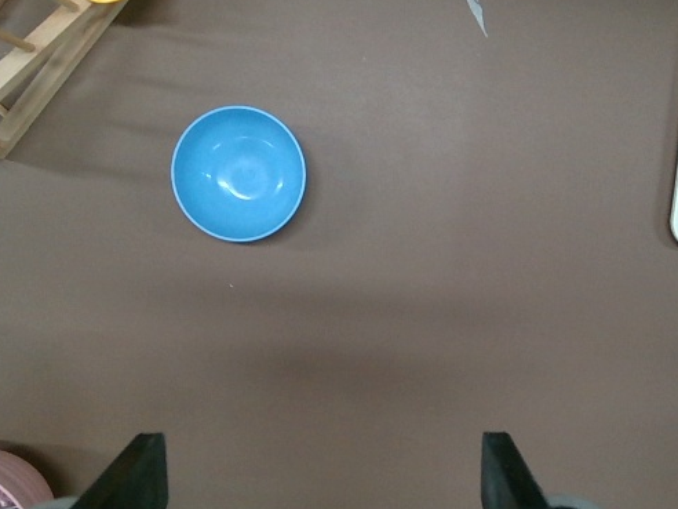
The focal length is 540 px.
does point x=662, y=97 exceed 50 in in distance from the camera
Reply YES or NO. NO
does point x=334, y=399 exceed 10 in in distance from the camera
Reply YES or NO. YES
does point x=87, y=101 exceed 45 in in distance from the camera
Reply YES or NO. NO
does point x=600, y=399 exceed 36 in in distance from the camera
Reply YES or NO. NO
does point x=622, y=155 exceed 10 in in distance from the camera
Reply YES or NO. YES
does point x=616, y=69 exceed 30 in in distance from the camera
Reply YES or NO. NO
